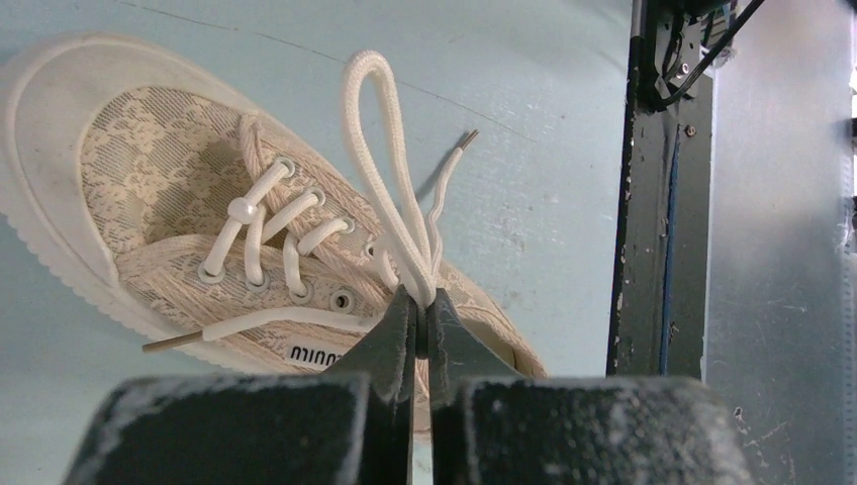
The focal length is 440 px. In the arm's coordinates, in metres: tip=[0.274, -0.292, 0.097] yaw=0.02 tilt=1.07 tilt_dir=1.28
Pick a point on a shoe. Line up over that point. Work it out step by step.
Shoe: pixel (174, 202)
Spot straight below the gripper: (340, 292)
Gap right in the picture ≈ -0.077 m
Gap up in the picture ≈ 0.035 m
Picture right, in the arm's axes = (cos(yaw), sin(yaw)) = (cos(0.02), sin(0.02)) = (1.000, 0.020)
Picture up, in the arm's axes = (-sin(yaw), cos(yaw)) = (-0.020, 1.000)
Move = gap right × picture right + gap up × picture up = -0.077 × (1.000, 0.020) + 0.035 × (-0.020, 1.000) = (-0.078, 0.033) m
Target = tip + move = (0.274, -0.292) + (-0.078, 0.033) = (0.196, -0.259) m
Distance to move = √((-0.078)² + 0.033²) = 0.085 m
Lined up already (within 0.02 m)? 0.085 ≥ 0.02, so no
